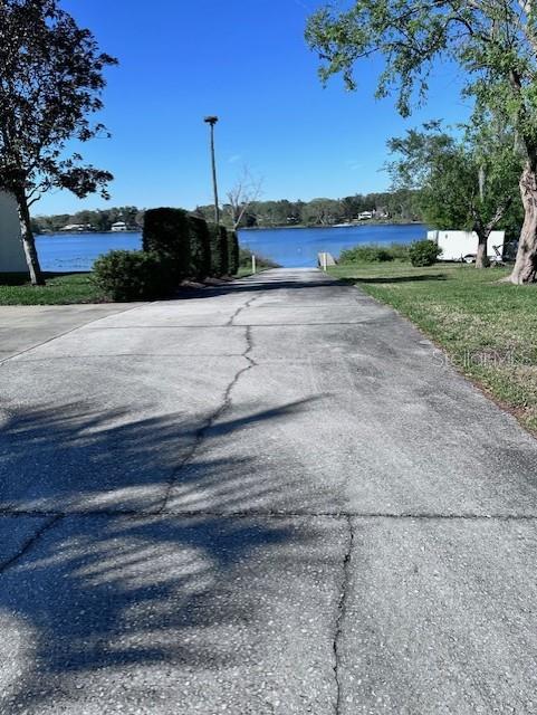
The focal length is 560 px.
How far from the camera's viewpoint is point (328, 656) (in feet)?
6.63

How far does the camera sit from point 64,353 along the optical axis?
7.08 m

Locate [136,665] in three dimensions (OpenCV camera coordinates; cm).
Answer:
(-47, 110, 199)

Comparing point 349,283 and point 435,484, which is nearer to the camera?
point 435,484

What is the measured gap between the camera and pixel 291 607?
2277mm

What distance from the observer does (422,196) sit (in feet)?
86.4

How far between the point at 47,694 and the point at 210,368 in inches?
174

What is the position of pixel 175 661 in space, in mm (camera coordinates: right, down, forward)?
(-334, 1096, 2002)

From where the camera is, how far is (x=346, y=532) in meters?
2.82

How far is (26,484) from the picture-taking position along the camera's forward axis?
3.46m

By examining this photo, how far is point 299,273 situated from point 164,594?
26427 mm

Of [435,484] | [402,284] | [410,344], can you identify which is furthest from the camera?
[402,284]

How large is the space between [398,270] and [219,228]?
9121mm

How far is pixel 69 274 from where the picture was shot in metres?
22.2

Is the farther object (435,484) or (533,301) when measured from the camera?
(533,301)

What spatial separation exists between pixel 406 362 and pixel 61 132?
12.2 meters

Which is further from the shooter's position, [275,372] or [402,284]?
[402,284]

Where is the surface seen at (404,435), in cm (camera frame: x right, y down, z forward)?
(101, 57, 412)

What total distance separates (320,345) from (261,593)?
5.03 meters

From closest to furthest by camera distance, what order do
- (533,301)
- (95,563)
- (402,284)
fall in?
(95,563) → (533,301) → (402,284)

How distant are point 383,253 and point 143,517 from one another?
44.7m

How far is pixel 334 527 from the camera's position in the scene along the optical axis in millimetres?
2863

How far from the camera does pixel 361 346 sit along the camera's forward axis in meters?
7.11
